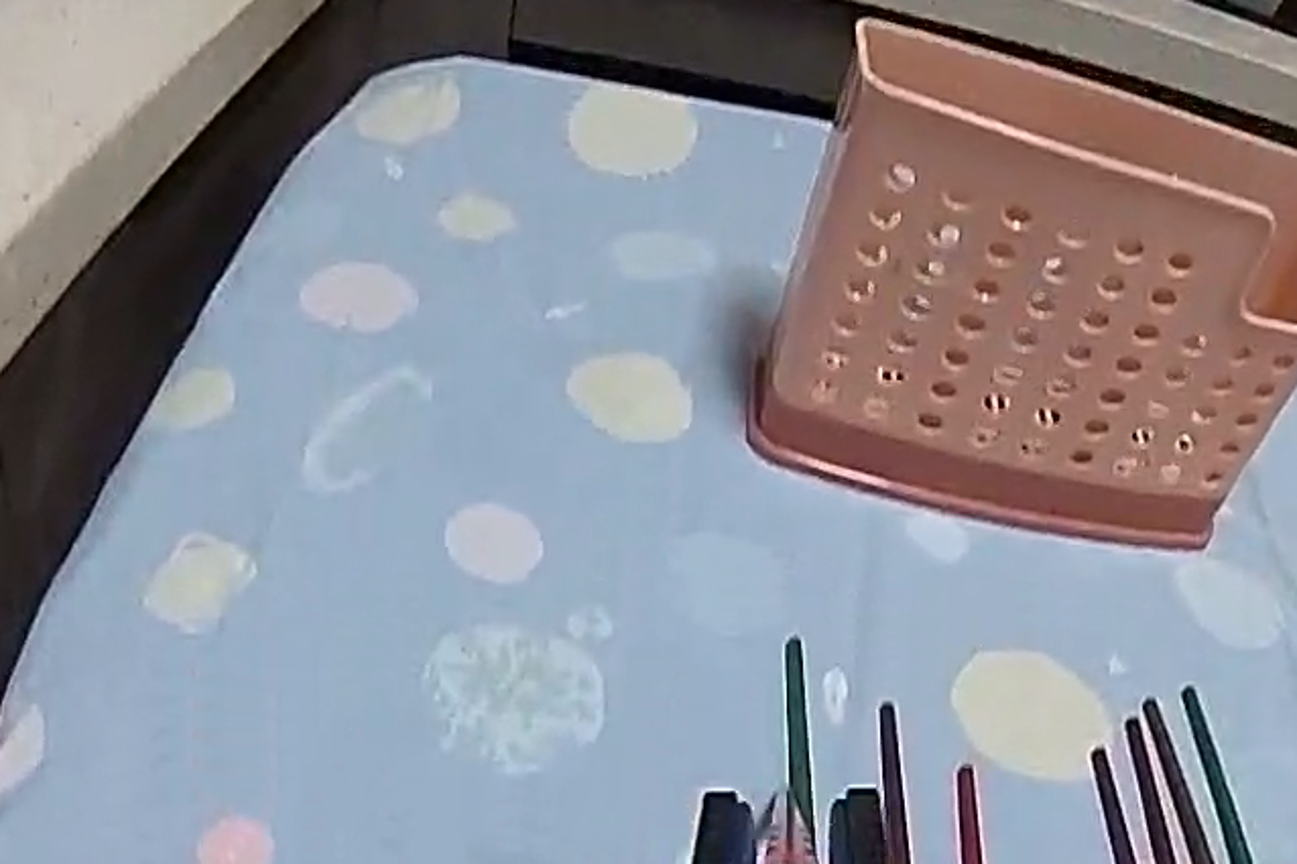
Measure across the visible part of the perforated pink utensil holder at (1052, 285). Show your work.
True span ≈ 15.9 cm
Opposite edges: (995, 519), (1118, 89)
Span in the image = sqrt((1118 - 995)^2 + (519 - 89)^2) = 447 px
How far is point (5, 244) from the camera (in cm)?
33.5
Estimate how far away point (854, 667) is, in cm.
38.0
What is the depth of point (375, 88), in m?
0.576
